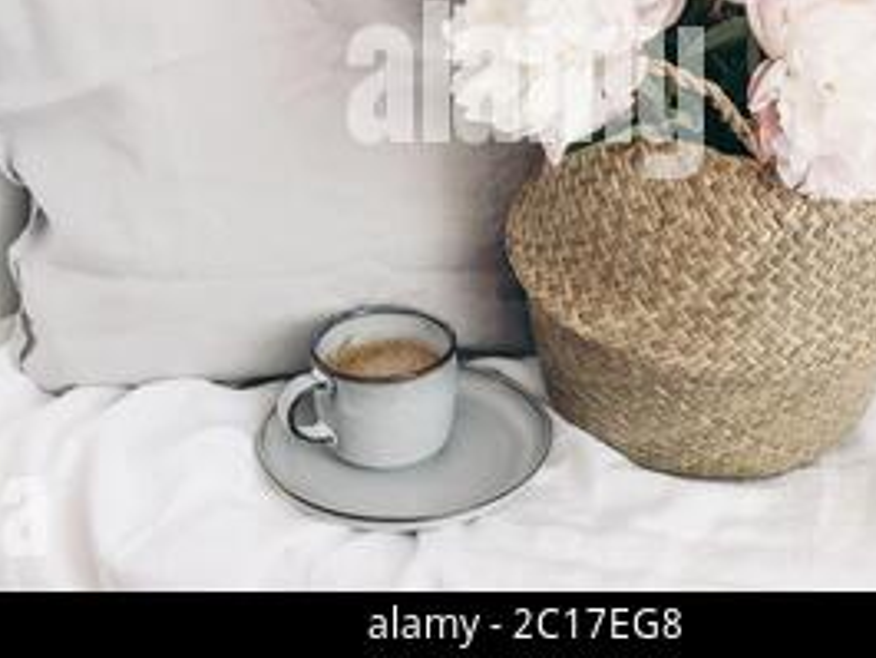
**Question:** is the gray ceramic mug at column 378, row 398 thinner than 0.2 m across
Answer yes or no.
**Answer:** Yes

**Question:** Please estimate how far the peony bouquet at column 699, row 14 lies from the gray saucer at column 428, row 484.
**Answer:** 0.31 m

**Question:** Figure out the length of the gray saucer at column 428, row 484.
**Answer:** 0.16 m

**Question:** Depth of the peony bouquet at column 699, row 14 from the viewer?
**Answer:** 1.36 m

